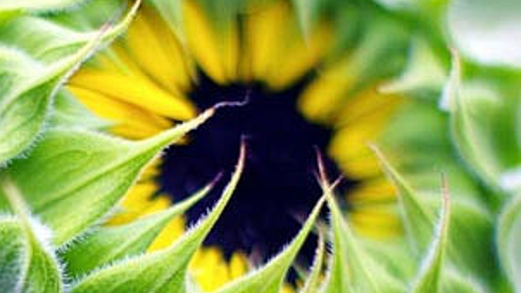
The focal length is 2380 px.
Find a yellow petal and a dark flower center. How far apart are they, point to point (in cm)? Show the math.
Yellow petal: at (133, 92), depth ≈ 31.0 cm
Dark flower center: at (263, 169), depth ≈ 31.3 cm
Difference across the image ≈ 2.0 cm
Depth difference = 31.3 - 31.0 = 0.3 cm
Total distance = √(difference across the image² + depth difference²) = √(2.0² + 0.3²) = 2.0 cm
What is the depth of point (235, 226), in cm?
30.8
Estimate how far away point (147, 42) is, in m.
0.314
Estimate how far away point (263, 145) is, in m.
0.316
